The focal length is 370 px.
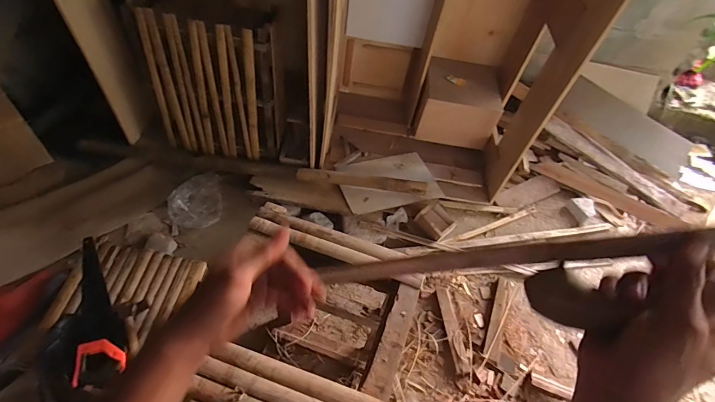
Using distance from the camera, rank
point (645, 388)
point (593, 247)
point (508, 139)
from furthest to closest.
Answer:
point (508, 139) > point (593, 247) > point (645, 388)

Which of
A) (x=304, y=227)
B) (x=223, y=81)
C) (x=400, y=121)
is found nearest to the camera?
(x=304, y=227)

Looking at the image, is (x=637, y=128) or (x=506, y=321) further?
(x=637, y=128)

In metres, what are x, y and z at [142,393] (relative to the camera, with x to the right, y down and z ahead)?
(-0.180, 0.162, 0.307)

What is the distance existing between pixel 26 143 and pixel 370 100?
171.5cm

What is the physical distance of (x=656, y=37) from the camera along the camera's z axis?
6.428ft

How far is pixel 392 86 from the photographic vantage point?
87.05 inches

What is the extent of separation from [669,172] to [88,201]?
313.9cm

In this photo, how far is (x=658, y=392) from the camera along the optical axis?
0.805 feet

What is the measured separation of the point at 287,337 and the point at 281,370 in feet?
2.476

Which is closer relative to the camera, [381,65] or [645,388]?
[645,388]

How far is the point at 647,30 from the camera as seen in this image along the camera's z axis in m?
1.933

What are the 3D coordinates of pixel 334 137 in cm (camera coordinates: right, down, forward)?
(-12.7, -34.6, 200.8)

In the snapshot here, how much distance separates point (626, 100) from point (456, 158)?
1.075m

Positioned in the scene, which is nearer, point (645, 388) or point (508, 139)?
point (645, 388)

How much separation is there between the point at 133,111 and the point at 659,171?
9.521 feet

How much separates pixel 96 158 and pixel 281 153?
33.54 inches

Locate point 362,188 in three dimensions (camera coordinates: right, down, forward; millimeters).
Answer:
(22, -59, 1757)

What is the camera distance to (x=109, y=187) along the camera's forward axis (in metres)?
1.714

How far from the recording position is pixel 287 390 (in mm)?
654

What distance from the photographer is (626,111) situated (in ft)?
6.992

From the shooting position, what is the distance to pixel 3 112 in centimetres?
148.7

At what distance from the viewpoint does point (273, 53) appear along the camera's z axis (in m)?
1.445
